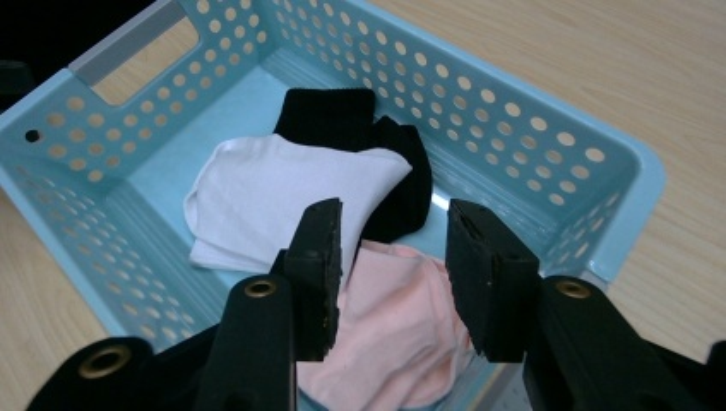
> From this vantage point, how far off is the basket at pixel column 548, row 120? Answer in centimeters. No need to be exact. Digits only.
18
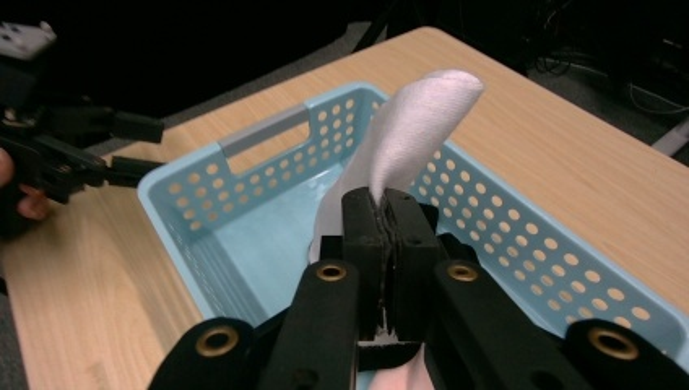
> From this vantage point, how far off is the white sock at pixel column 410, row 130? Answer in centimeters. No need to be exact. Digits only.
11
